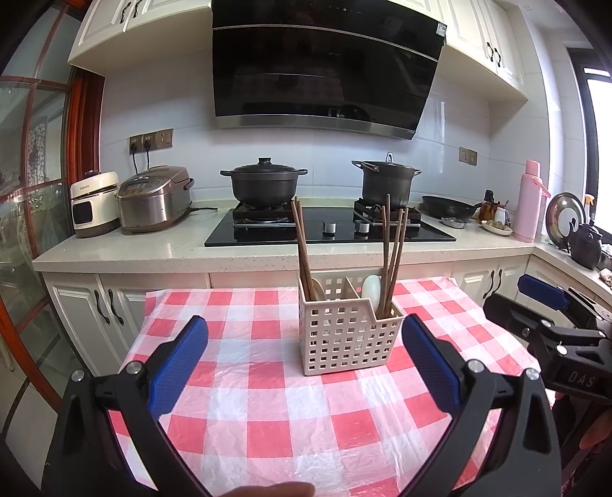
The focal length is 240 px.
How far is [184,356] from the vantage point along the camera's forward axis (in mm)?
87

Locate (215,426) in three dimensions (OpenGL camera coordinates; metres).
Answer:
(-0.119, -0.233, -0.235)

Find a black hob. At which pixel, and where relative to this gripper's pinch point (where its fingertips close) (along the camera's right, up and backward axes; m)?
(328, 229), offset (0.067, 0.099, -0.538)

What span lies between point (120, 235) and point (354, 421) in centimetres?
90.0

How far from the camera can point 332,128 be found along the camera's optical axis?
0.93 metres

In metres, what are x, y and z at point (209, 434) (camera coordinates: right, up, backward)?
(-0.125, -0.239, -0.220)

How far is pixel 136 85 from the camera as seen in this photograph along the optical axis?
73.5cm

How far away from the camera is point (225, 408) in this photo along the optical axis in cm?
26.5

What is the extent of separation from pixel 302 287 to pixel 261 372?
0.16 metres

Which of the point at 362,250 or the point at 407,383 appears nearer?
the point at 407,383

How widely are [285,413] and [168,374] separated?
0.864ft

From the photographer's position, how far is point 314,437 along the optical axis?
0.761 ft

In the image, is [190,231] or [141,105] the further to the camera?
[141,105]

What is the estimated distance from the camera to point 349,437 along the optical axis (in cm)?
23.1

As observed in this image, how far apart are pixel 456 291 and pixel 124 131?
5.101ft

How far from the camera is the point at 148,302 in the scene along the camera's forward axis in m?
0.51

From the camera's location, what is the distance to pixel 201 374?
1.044 ft

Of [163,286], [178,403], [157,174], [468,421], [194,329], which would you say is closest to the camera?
[468,421]

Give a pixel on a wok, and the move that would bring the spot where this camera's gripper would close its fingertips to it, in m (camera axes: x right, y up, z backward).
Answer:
[450, 208], offset (0.680, 0.237, -0.816)

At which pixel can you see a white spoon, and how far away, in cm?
[371, 287], 35.2 cm

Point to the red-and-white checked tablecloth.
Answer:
[267,412]

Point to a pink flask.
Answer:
(529, 202)

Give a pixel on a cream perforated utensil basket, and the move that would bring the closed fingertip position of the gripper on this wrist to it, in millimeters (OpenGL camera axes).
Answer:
(346, 337), offset (57, -82, -177)
